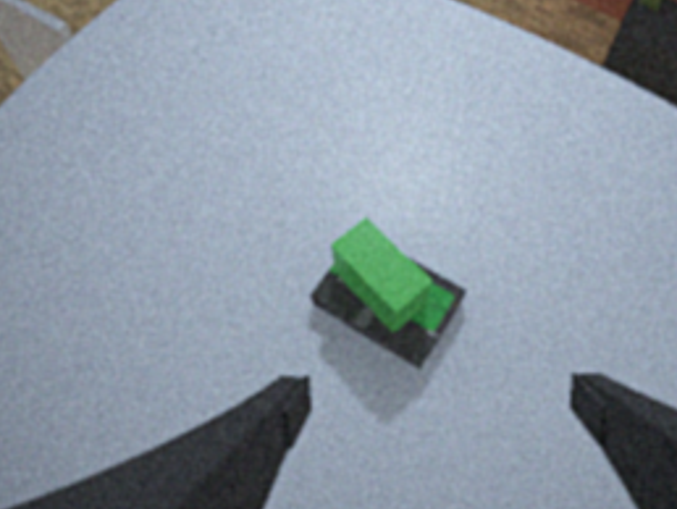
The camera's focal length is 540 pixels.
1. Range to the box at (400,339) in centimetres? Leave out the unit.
36.8
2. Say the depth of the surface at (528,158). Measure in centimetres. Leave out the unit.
45.3
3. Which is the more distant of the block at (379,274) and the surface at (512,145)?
surface at (512,145)
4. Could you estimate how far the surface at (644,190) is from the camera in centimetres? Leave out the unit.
43.3
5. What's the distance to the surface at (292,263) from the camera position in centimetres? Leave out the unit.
42.1
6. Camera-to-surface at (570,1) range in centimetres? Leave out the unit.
189.3
